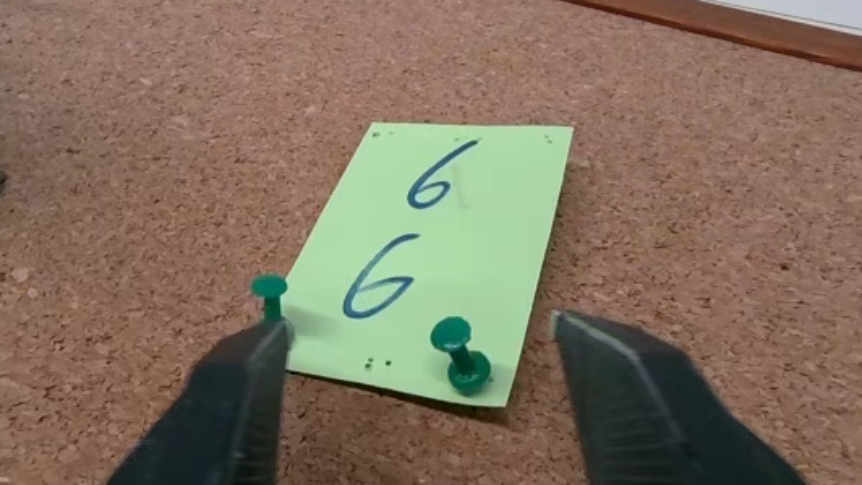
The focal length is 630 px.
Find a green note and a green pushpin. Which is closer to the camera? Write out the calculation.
Green note: at (451, 205), depth ~ 15.0 cm
Green pushpin: at (451, 336), depth ~ 11.4 cm
Depths: 11.4 < 15.0
Closer: green pushpin
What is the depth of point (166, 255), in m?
0.14
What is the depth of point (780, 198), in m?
0.15
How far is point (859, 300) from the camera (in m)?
0.13
